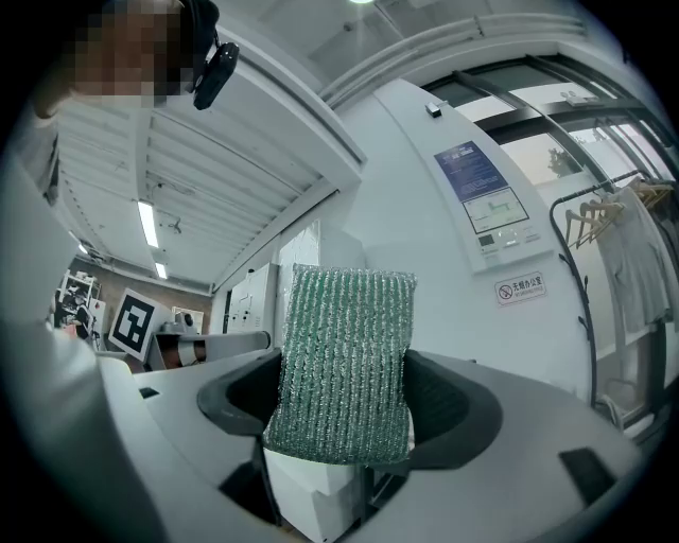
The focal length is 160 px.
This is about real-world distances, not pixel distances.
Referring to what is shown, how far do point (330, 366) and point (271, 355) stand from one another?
3.2 cm

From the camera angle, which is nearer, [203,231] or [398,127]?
[398,127]

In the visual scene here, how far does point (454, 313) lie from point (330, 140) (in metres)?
1.428

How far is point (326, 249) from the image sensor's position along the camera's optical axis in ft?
2.467

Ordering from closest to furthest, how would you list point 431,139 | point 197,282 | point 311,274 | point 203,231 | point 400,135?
point 311,274, point 431,139, point 400,135, point 203,231, point 197,282

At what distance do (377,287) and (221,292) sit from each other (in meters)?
5.074

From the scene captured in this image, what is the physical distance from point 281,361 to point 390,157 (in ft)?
5.121

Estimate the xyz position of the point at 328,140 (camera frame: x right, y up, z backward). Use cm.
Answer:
(-9.6, 99.5, -102.5)

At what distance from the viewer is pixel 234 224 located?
6.611 feet

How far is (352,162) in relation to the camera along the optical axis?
1.272m

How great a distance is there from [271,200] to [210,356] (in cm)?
198.3

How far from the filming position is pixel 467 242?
66.0cm

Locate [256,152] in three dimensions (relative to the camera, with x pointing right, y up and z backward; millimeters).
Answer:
(-777, 1088, -1171)

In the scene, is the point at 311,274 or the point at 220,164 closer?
the point at 311,274

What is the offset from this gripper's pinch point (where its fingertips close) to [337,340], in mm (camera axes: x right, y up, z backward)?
(5, 15, 25)

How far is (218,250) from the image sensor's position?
100.67 inches

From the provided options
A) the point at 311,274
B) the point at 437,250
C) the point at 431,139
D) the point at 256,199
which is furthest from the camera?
the point at 256,199

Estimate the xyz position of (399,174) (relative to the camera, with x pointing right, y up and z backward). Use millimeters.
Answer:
(444, 729, -1068)

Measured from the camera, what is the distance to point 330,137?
1.072 m

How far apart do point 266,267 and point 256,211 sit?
4.308 ft

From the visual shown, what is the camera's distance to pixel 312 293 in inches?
3.56

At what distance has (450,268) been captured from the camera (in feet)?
2.350

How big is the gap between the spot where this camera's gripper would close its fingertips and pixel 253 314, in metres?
1.012

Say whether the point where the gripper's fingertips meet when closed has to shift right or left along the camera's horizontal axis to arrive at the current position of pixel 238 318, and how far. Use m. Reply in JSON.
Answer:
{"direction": "left", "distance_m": 0.781}

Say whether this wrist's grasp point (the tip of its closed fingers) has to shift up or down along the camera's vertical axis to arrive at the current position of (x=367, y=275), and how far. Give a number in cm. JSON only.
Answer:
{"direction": "up", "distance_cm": 5.0}

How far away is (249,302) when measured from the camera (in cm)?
100.4

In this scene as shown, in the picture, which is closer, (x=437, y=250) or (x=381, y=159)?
(x=437, y=250)
